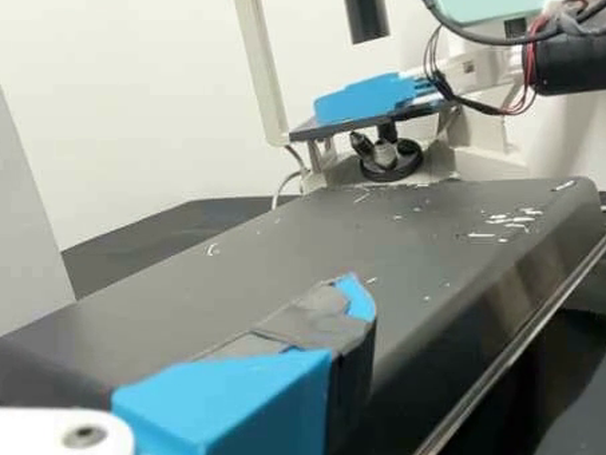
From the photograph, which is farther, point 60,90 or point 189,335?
point 60,90

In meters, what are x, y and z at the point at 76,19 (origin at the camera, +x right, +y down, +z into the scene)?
(-0.417, -0.383, 1.085)

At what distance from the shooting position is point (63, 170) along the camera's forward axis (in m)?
1.070

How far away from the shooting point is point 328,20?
93.4 cm

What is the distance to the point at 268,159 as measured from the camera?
1111 millimetres

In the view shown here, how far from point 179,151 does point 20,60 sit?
1.119 feet

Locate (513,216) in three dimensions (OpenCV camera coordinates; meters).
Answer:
(0.131, -0.007, 0.388)

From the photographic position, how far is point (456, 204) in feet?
1.437

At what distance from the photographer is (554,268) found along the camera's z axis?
0.372 metres

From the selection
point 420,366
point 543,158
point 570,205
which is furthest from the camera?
point 543,158

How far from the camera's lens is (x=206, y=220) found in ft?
3.470

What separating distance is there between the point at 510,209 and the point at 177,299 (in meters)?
0.222

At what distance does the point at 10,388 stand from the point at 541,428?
314 mm

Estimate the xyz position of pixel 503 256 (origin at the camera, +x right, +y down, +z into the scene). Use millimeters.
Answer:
(109, 16, 336)

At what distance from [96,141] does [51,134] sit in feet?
0.298

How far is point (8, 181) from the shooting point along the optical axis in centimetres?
39.9

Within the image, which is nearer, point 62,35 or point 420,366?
point 420,366

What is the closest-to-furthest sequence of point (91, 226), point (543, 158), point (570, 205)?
point (570, 205)
point (543, 158)
point (91, 226)

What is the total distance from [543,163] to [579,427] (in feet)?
1.619

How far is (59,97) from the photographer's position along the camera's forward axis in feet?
3.481

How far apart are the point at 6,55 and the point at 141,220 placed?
38.2cm

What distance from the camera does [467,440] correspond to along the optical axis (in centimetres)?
36.6

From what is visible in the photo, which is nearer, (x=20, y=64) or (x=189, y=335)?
(x=189, y=335)
